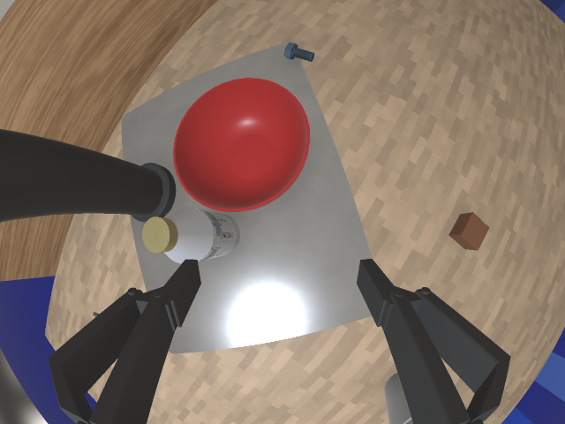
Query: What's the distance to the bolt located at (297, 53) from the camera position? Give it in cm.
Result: about 31.8 centimetres
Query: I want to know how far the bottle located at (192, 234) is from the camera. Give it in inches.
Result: about 8.4 inches
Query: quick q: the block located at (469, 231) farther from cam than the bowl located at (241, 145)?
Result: no
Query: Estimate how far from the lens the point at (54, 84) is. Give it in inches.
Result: about 13.6 inches
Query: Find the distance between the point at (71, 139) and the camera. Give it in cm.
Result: about 47.5 centimetres
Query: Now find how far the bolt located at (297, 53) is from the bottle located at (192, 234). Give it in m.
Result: about 0.293 metres
